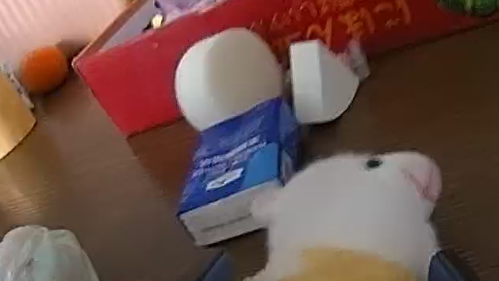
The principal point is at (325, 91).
Prompt: Assuming the axes x right, y up, z forward, what is the location of the yellow-and-white plush hamster toy in inches relative to the camera?
Response: [0.3, -1.4, 5.6]

Prompt: Give the white foam roll's coordinates in the camera frame, in inches, with axes x right, y up, z forward.
Response: [-2.3, 0.9, 13.0]

Prompt: Output the position of the blue tissue pack relative to the camera: x, y, z in inches, axes x right, y up, z forward.
Response: [-1.6, -0.9, 10.7]

